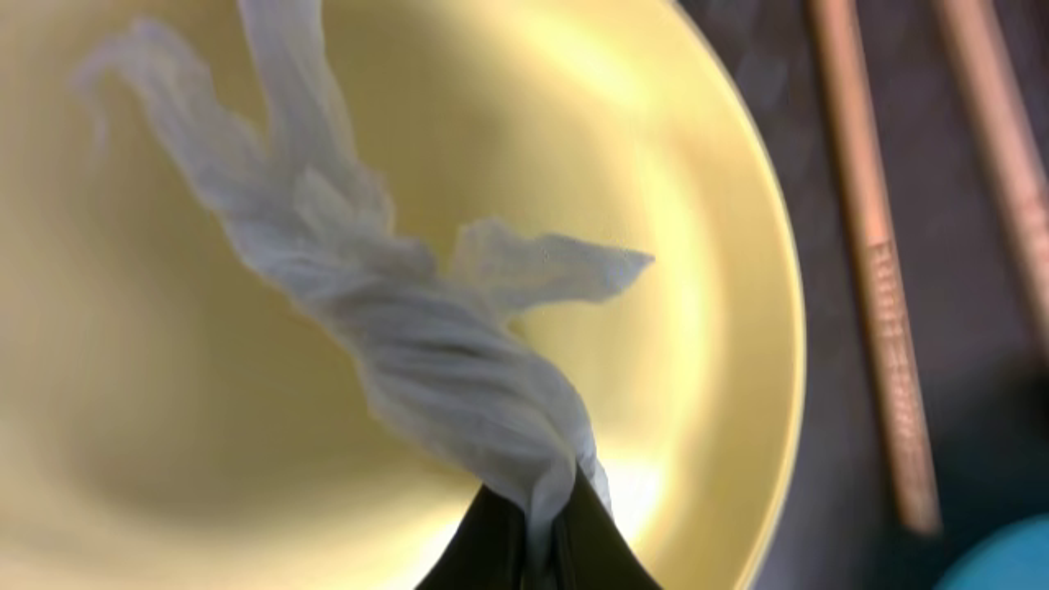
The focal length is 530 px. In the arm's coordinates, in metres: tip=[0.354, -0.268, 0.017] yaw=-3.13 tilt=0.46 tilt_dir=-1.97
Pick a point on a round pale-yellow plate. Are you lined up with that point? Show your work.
Round pale-yellow plate: pixel (208, 474)
Where the gripper would land: (507, 450)
Offset right in the image: about -0.059 m
Offset up in the image: about -0.002 m
Image right, in the arm's axes = (cos(yaw), sin(yaw)) = (cos(-3.13), sin(-3.13)) = (-1.000, -0.012)
Image up, in the arm's axes = (-sin(yaw), cos(yaw)) = (0.012, -1.000)
Move = offset right * image right + offset up * image up = -0.059 * (-1.000, -0.012) + (-0.002) * (0.012, -1.000) = (0.059, 0.003) m
Target = tip + move = (0.354, -0.268) + (0.059, 0.003) = (0.413, -0.265) m
Distance to move = sqrt(0.059^2 + 0.003^2) = 0.059 m
Lined up (within 0.02 m)? 0.059 >= 0.02, so no
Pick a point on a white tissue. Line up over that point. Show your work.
White tissue: pixel (318, 246)
Where the gripper would land: (507, 450)
Offset right in the image: about -0.038 m
Offset up in the image: about 0.042 m
Image right, in the arm's axes = (cos(yaw), sin(yaw)) = (cos(-3.13), sin(-3.13)) = (-1.000, -0.012)
Image up, in the arm's axes = (-sin(yaw), cos(yaw)) = (0.012, -1.000)
Move = offset right * image right + offset up * image up = -0.038 * (-1.000, -0.012) + 0.042 * (0.012, -1.000) = (0.039, -0.042) m
Target = tip + move = (0.354, -0.268) + (0.039, -0.042) = (0.393, -0.310) m
Distance to move = sqrt(0.039^2 + (-0.042)^2) = 0.057 m
Lined up before moving (within 0.02 m)? 0.057 >= 0.02, so no
